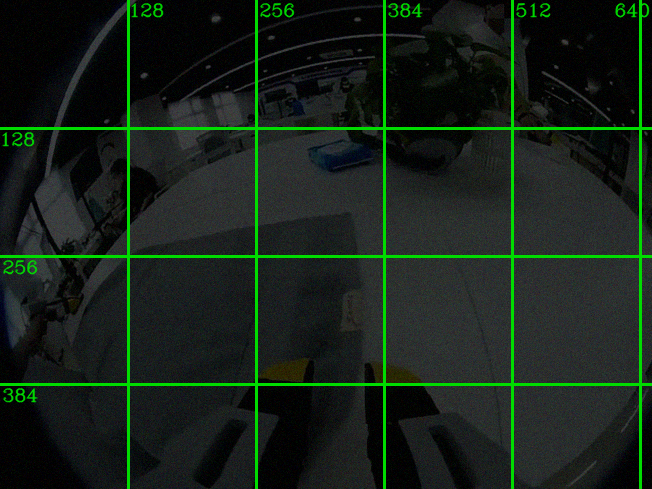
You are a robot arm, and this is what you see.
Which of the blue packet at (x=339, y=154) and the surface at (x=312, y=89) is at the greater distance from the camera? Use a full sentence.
Of the blue packet at (x=339, y=154) and the surface at (x=312, y=89), the one sitting further away is the surface at (x=312, y=89).
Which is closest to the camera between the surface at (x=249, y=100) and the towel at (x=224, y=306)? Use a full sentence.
Comparing the surface at (x=249, y=100) and the towel at (x=224, y=306), the smaller distance from the camera belongs to the towel at (x=224, y=306).
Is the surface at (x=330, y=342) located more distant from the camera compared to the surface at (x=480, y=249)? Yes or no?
No
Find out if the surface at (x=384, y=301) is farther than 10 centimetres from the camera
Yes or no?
Yes
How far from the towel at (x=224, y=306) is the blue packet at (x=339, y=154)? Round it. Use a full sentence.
Measured in 3D, the distance from the blue packet at (x=339, y=154) to the towel at (x=224, y=306) is 38 centimetres.
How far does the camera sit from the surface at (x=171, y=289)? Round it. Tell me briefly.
The surface at (x=171, y=289) is at a depth of 25 centimetres.
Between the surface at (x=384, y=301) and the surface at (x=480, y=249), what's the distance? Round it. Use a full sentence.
Measured in 3D, the distance from the surface at (x=384, y=301) to the surface at (x=480, y=249) is 13 centimetres.
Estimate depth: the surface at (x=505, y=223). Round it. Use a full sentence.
The surface at (x=505, y=223) has a depth from the camera of 22 centimetres.
